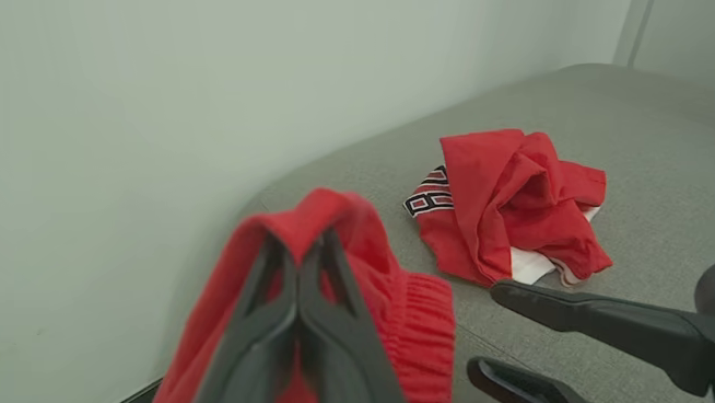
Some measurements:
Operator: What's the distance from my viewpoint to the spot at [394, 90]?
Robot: 86.8 centimetres or so.
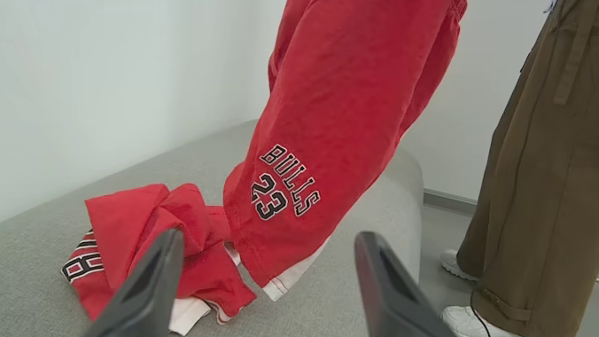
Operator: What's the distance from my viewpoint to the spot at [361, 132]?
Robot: 33.3 centimetres or so.
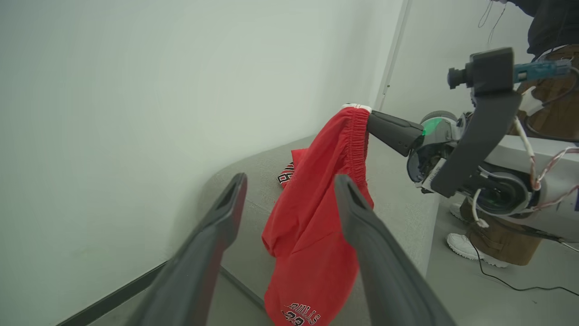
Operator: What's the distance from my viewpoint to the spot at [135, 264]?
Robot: 55.9 centimetres or so.
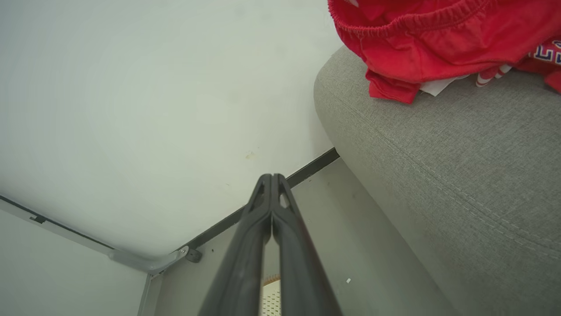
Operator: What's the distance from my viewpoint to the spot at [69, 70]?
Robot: 44.7 centimetres or so.
